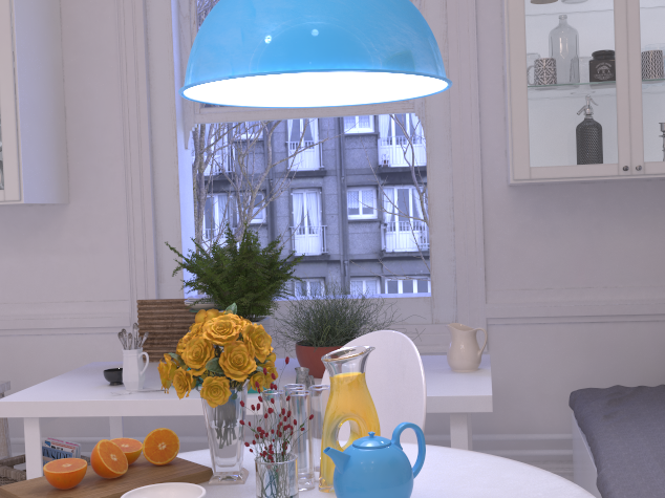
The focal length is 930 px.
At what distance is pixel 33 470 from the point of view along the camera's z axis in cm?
292

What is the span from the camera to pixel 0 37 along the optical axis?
3.49 m

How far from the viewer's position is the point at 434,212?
3.69m

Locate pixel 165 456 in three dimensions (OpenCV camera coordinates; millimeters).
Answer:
(-341, 424, 1917)

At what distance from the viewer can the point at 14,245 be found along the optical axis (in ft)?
12.9

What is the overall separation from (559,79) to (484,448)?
1472 millimetres

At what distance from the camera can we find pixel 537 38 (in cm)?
318

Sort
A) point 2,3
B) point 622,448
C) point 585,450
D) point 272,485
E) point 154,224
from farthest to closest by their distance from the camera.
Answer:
point 154,224
point 2,3
point 585,450
point 622,448
point 272,485

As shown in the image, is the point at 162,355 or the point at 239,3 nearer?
the point at 239,3

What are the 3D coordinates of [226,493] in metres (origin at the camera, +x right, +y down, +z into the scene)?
(-0.20, 0.47, 1.79)

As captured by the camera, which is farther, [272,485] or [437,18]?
[437,18]

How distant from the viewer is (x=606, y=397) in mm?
3117

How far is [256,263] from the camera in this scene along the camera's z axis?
318cm

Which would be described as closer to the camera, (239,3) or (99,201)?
(239,3)

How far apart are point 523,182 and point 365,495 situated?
1.91 metres

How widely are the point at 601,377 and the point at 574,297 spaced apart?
0.33m

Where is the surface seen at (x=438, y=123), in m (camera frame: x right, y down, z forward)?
(0.42, -0.50, 3.67)

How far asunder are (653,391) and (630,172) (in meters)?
0.77

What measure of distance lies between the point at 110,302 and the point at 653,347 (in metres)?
2.19

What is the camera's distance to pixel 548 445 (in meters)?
3.63

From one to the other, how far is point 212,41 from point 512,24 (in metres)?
1.70

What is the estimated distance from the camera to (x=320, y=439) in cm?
182

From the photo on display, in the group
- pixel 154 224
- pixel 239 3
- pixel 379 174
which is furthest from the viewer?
pixel 379 174
